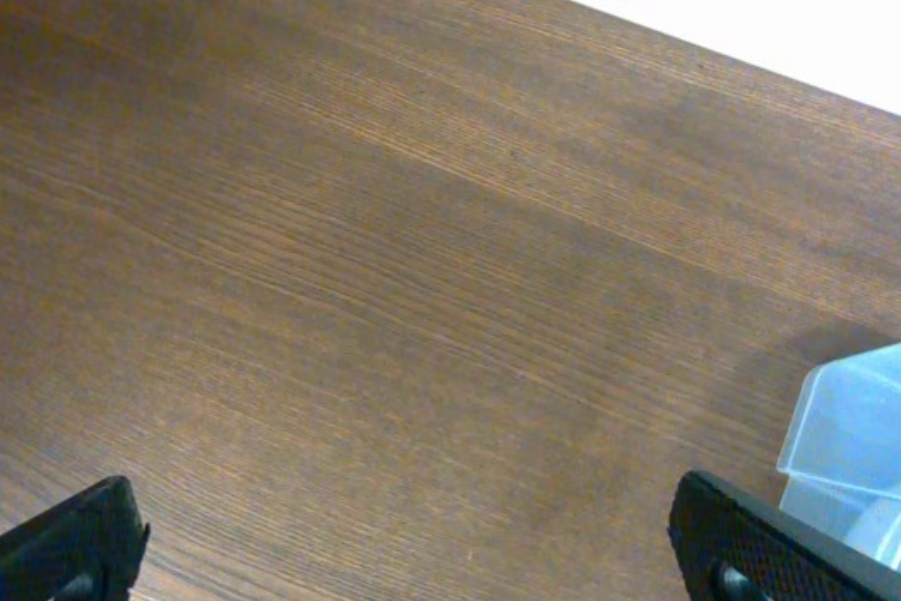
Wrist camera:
Q1. How far must the arm move sideways so the gripper is aligned with the container seen at <869, 454>?
A: right by 25.3 cm
B: left by 25.3 cm
A1. A: right by 25.3 cm

Q2. Along the line the hand is pointing, how far ahead of the fingertips does the container seen at <869, 454> lie?
A: 29.8 cm
B: 16.8 cm
A2. B: 16.8 cm

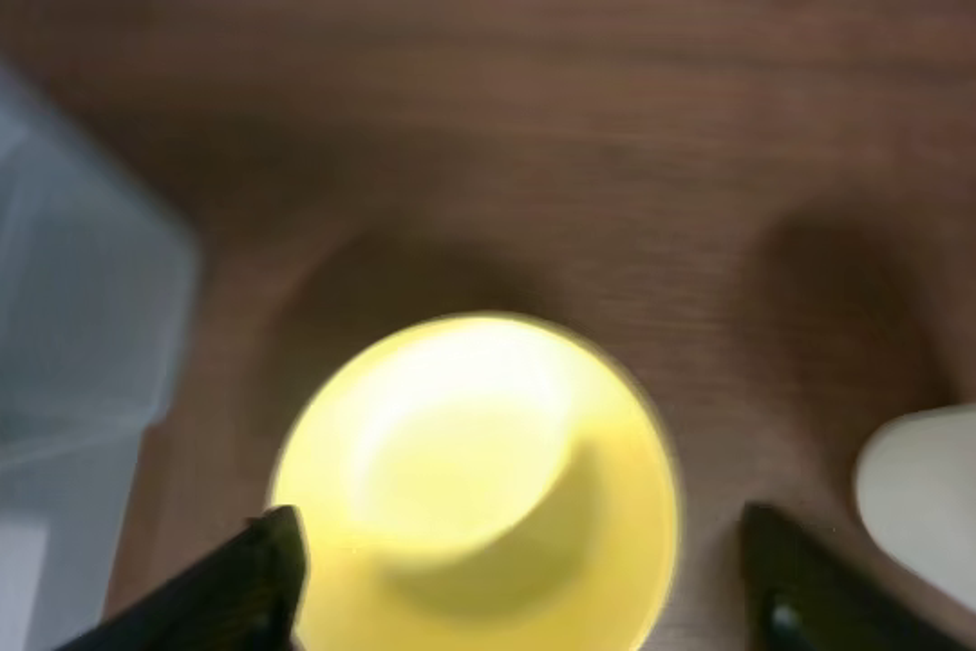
Q3. How far must the arm move sideways so the gripper is aligned with the yellow bowl seen at <490, 523>?
A3. Left by 0.7 cm

Q4. Along the line the hand is pointing, how far ahead of the fingertips does the yellow bowl seen at <490, 523> lie?
A: 9.0 cm
B: 35.7 cm
C: 70.9 cm
D: 17.9 cm
A4. A: 9.0 cm

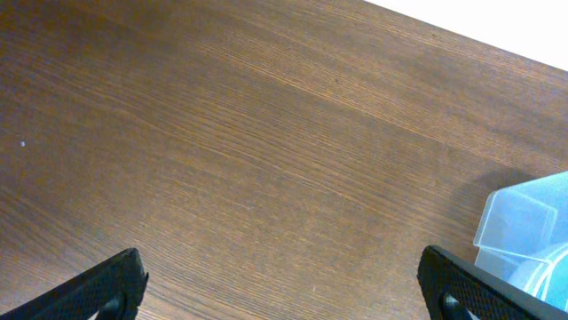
Q5. How far must the arm move sideways so the gripper is aligned with the container seen at <521, 236>?
A: right by 25.4 cm
B: left by 25.4 cm
A5. A: right by 25.4 cm

Q6. Along the line the hand is pointing, how far ahead of the fingertips does the container seen at <521, 236> lie?
A: 16.9 cm
B: 8.9 cm
A6. A: 16.9 cm

